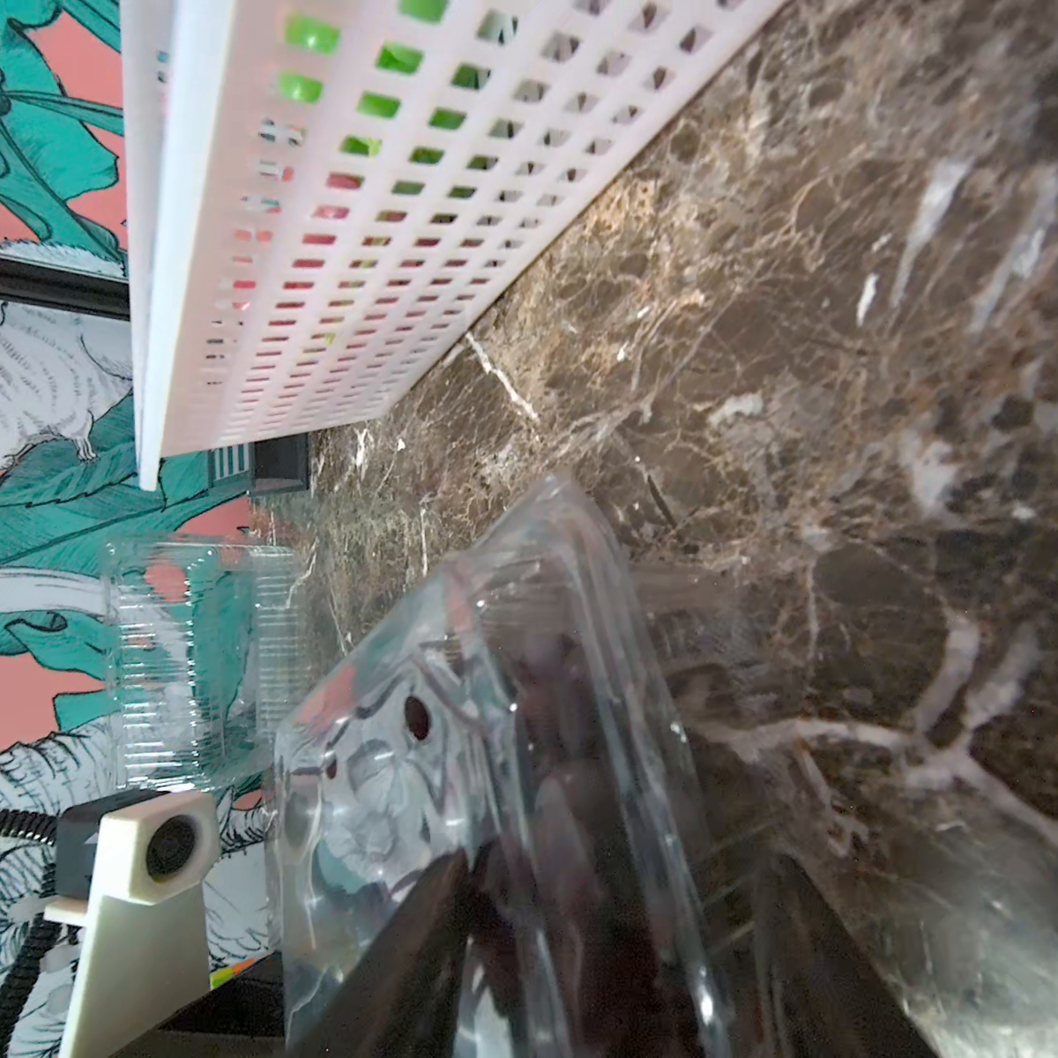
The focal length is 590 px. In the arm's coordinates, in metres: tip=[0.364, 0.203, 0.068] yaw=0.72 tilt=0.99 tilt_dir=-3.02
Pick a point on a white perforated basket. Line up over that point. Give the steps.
White perforated basket: at (393, 141)
Going straight down, the gripper lands at: (805, 799)
Offset right in the image: about -0.041 m
Offset up in the image: about 0.125 m
Image right, in the arm's axes = (cos(yaw), sin(yaw)) = (cos(0.72), sin(0.72)) = (0.752, 0.659)
Image up, in the arm's axes = (-sin(yaw), cos(yaw)) = (-0.659, 0.752)
Move = offset right * image right + offset up * image up = -0.041 * (0.752, 0.659) + 0.125 * (-0.659, 0.752) = (-0.113, 0.067) m
New position = tip + move = (0.364, 0.203) + (-0.113, 0.067) = (0.251, 0.270) m
Distance to move = sqrt((-0.113)^2 + 0.067^2) = 0.131 m
Lined up already (within 0.02 m)? 0.131 >= 0.02, so no
